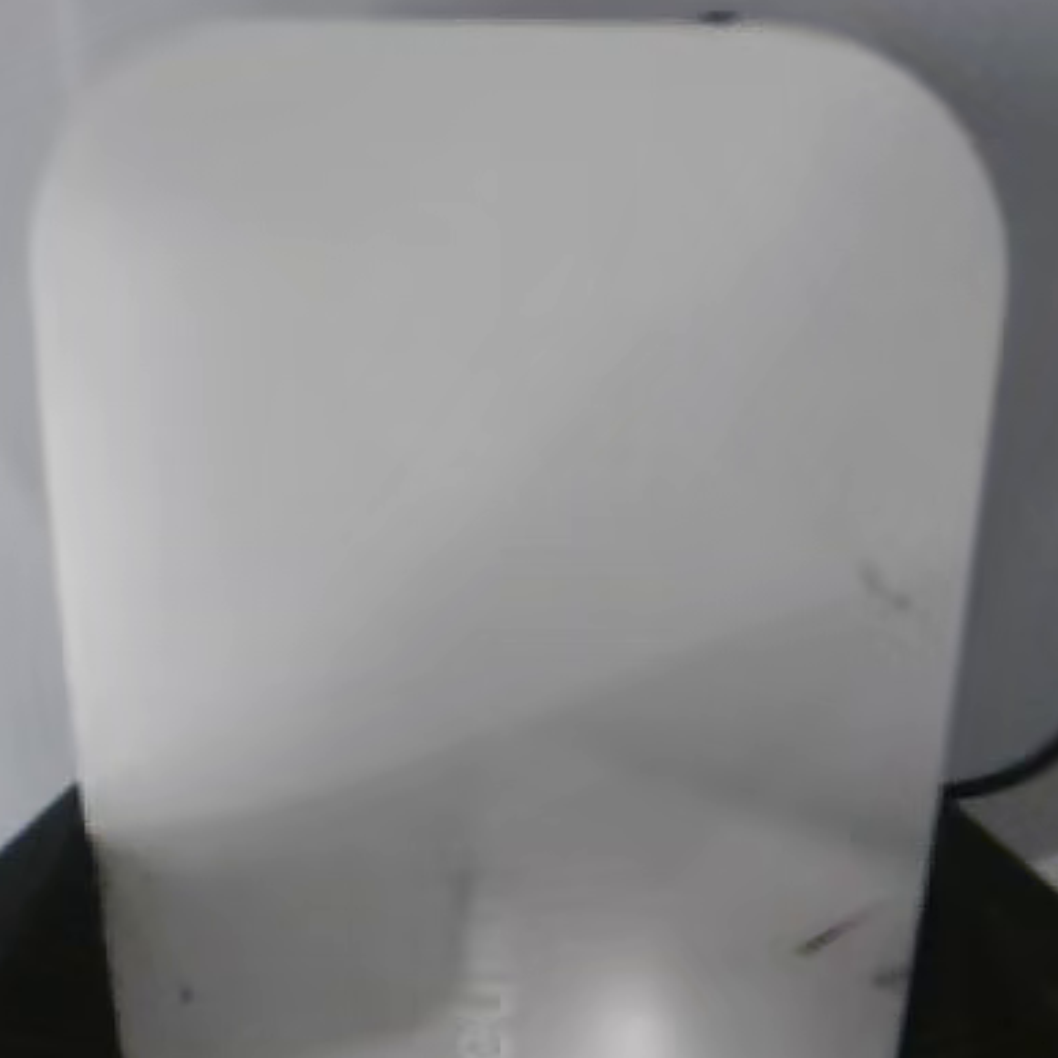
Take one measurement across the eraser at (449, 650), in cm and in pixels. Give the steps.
Real size ≈ 6.0 cm
Opposite edges: (66, 650), (958, 650)
Size in pixels = 958 − 66 = 892 px
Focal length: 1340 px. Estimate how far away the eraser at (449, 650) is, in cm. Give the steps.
Depth = focal length × real size ÷ size in pixels = 1340 × 6.0 ÷ 892 = 9.0 cm
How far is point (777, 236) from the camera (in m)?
0.080
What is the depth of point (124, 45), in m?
0.110
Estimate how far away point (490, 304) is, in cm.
8.3
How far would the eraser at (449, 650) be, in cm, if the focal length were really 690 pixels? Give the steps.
Depth = focal length × real size ÷ size in pixels = 690 × 6.0 ÷ 892 = 4.6 cm
